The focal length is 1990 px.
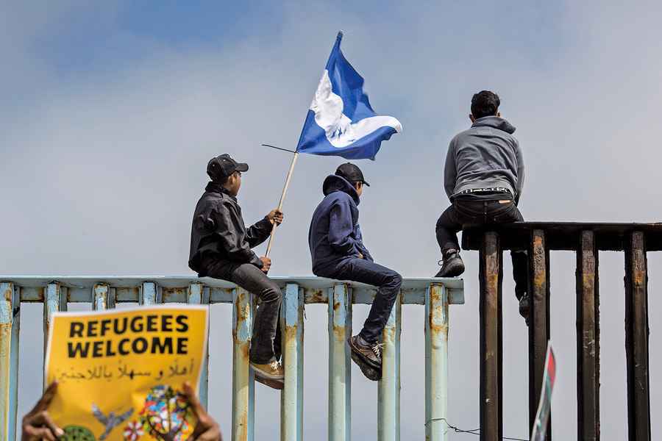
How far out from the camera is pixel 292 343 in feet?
56.6

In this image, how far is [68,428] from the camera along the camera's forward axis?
43.1ft

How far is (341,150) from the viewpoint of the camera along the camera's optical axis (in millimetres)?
19297

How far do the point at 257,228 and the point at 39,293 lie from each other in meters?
2.01

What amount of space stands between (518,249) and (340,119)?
2777mm

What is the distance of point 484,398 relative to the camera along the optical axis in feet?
55.8

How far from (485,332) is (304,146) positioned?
309 centimetres

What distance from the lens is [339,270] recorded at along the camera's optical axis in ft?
56.6

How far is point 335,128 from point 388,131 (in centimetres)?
53

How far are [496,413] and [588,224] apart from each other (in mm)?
1836

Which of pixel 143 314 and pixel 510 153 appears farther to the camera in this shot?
pixel 510 153

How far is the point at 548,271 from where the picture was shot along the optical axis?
17.3 meters

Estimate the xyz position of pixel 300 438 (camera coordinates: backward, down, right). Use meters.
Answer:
(-17.16, 1.88, -0.26)

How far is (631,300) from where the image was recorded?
17250mm

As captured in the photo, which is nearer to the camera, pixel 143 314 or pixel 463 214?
pixel 143 314

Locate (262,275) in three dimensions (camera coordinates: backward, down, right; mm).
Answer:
(-16906, 472, -585)

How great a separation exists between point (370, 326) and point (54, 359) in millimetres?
4459

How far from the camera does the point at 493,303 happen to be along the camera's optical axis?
56.5 ft

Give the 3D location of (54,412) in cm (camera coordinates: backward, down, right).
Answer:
(-1320, 128, -184)

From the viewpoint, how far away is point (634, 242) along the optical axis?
56.7 feet

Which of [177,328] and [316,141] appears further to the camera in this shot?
[316,141]
